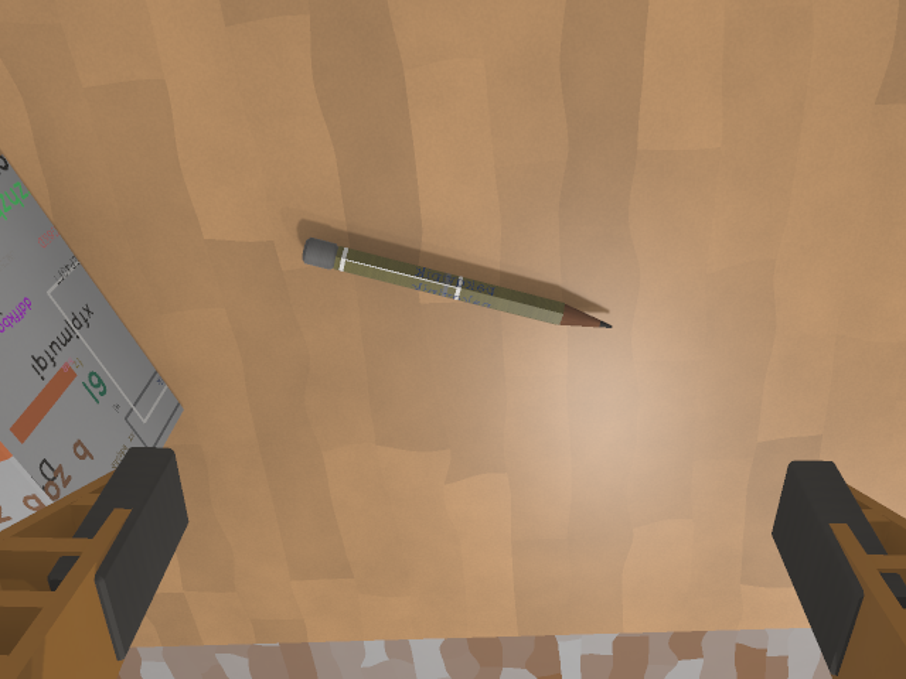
You point straight at point (7,235) after moving 12.7cm to the left and 0.0cm up.
Measured from the camera, the pencil is 24.0cm away.
Measured at the fingertips, my distance to point (600,241) is 12.7cm.
Compared with the fingertips, the pencil sits off to the side by 1.2cm to the left.
Depth-wise, along the approach, point (7,235) lies in front of the fingers by 10.4cm.
